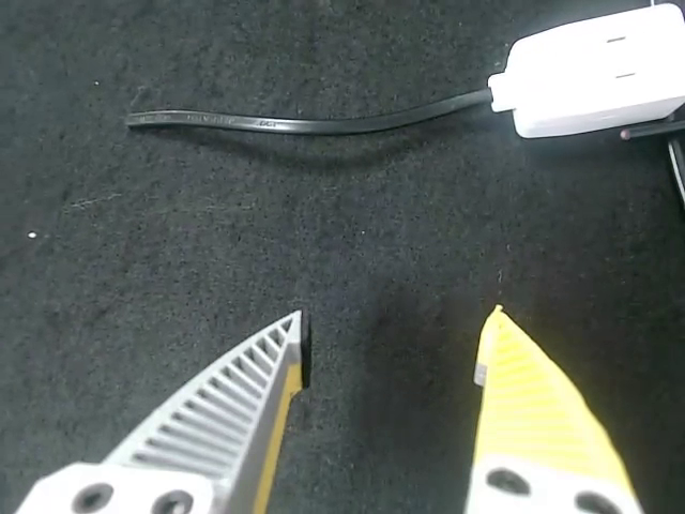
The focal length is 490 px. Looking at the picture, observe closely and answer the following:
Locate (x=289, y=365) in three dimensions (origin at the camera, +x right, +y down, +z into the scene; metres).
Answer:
(-0.010, 0.027, 0.114)

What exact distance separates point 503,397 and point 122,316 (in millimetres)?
125

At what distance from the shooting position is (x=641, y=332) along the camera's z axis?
15.1 centimetres

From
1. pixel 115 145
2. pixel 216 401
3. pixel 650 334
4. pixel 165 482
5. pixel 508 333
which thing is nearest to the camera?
pixel 165 482

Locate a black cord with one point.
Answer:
(321, 124)

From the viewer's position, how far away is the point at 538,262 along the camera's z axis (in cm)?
15.7

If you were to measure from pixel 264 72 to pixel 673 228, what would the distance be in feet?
0.481

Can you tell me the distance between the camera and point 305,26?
178mm

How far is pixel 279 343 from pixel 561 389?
6.4 cm

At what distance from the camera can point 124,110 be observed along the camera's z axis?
17.9cm

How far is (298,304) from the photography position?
0.162 m

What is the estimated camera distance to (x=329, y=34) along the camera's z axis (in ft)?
0.581

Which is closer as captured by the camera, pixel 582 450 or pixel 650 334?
pixel 582 450

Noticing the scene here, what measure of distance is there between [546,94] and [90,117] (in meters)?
0.157

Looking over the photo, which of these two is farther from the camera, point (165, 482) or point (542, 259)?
point (542, 259)

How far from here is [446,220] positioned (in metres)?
0.162

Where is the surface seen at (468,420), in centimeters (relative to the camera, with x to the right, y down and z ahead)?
(4.2, 5.2, 15.1)

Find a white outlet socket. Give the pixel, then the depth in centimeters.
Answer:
(590, 76), 14.6 centimeters

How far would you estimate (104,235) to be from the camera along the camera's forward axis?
172mm
